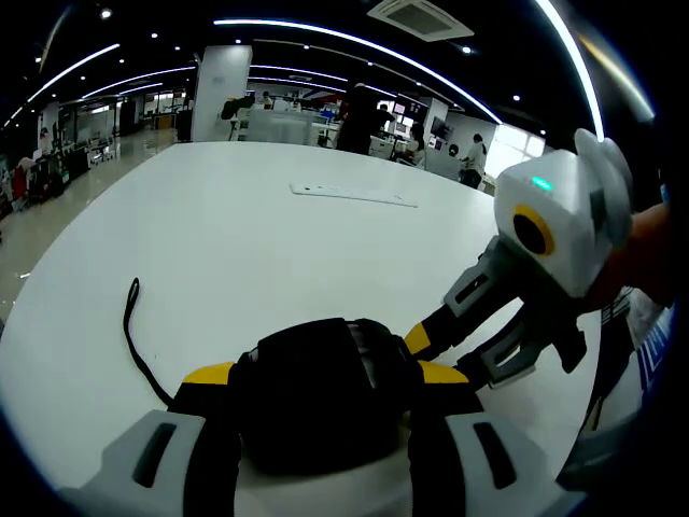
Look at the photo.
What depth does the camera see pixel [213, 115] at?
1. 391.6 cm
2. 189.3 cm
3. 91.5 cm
1.
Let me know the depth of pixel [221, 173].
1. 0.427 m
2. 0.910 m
1.
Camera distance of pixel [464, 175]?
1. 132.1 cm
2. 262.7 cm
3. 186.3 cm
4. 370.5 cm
4.
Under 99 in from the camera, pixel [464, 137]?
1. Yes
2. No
2.
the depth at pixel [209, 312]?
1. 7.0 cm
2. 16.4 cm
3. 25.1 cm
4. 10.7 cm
2.
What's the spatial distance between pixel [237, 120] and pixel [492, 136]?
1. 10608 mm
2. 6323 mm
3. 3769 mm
2.
